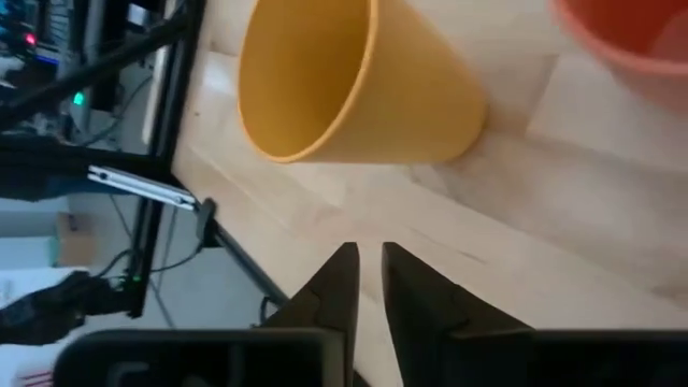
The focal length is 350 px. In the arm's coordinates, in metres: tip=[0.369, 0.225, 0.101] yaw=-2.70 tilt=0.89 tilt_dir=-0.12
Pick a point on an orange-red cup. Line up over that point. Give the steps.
Orange-red cup: at (631, 31)
Spot straight below the gripper: (511, 240)
Offset right in the picture ≈ 0.057 m
Offset up in the picture ≈ 0.088 m
Picture right, in the arm's axes = (cos(yaw), sin(yaw)) = (cos(-2.70), sin(-2.70)) = (-0.904, -0.427)
Picture up, in the arm's axes = (-sin(yaw), cos(yaw)) = (0.427, -0.904)
Move = offset right × picture right + offset up × picture up = 0.057 × (-0.904, -0.427) + 0.088 × (0.427, -0.904) = (-0.014, -0.104) m
Goal = tip + move = (0.369, 0.225) + (-0.014, -0.104) = (0.355, 0.121) m
Length of the move = √((-0.014)² + (-0.104)²) = 0.105 m
Lined up before the move (within 0.02 m)? 0.105 ≥ 0.02, so no
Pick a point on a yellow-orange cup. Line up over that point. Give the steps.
Yellow-orange cup: at (361, 91)
Spot straight below the gripper: (511, 240)
Offset right in the picture ≈ -0.003 m
Offset up in the picture ≈ 0.053 m
Picture right, in the arm's axes = (cos(yaw), sin(yaw)) = (cos(-2.70), sin(-2.70)) = (-0.904, -0.427)
Picture up, in the arm's axes = (-sin(yaw), cos(yaw)) = (0.427, -0.904)
Move = offset right × picture right + offset up × picture up = -0.003 × (-0.904, -0.427) + 0.053 × (0.427, -0.904) = (0.025, -0.047) m
Goal = tip + move = (0.369, 0.225) + (0.025, -0.047) = (0.394, 0.178) m
Length of the move = √(0.025² + (-0.047)²) = 0.053 m
Lined up before the move (within 0.02 m)? 0.053 ≥ 0.02, so no
